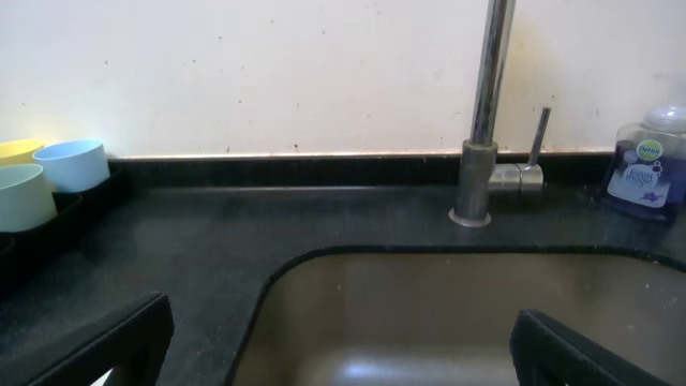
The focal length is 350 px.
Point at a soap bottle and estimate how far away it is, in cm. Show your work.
Pixel: (644, 186)
Edge pixels: (641, 217), (653, 109)
Size in pixels = sqrt((653 - 641)^2 + (217 - 109)^2) = 109 px
Actual size: about 12.4 cm
Depth = focal length * actual size / size in pixels = 350 * 12.4 / 109 = 39.8 cm
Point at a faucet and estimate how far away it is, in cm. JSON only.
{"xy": [487, 177], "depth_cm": 38.4}
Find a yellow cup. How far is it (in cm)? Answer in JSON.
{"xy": [17, 150], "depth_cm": 47.5}
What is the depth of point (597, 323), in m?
0.329
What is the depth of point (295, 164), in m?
0.493
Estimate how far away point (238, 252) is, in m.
0.382
